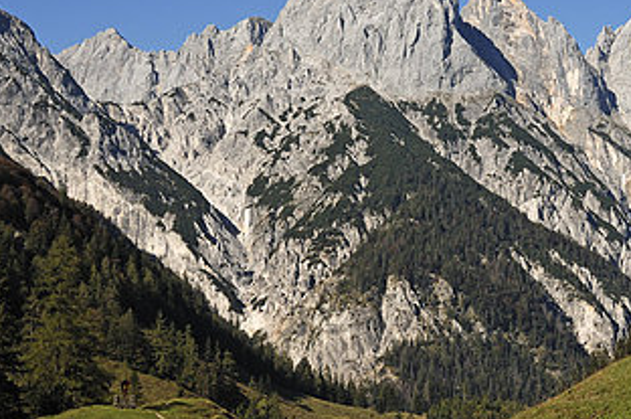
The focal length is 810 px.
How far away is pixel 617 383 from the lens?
40.4 meters

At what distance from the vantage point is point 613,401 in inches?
1466

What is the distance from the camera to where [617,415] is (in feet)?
115

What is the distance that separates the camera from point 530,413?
41191mm
